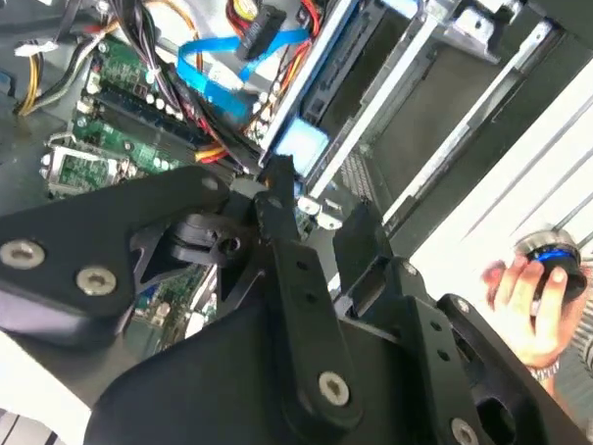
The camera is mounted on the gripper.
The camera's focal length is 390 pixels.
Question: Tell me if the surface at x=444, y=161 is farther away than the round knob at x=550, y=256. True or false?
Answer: False.

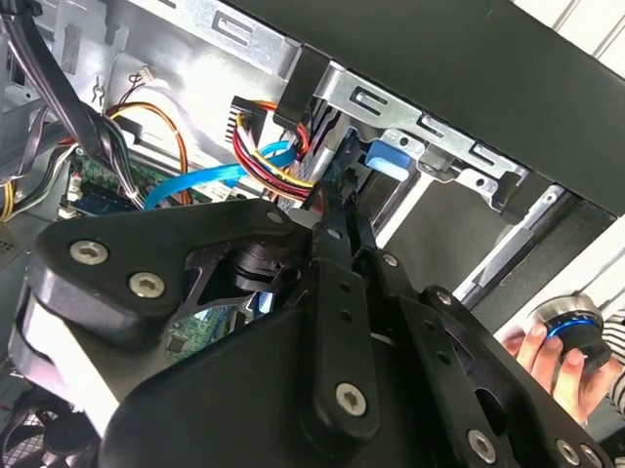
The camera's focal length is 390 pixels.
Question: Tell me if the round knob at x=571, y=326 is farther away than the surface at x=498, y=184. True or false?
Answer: True.

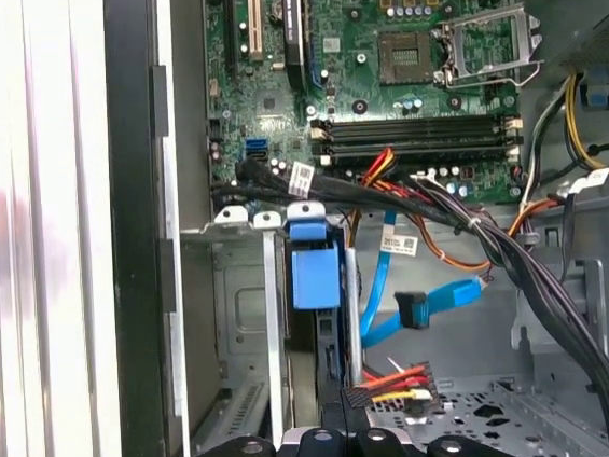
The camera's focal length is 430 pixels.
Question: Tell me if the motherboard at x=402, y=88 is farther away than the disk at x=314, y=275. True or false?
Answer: True.

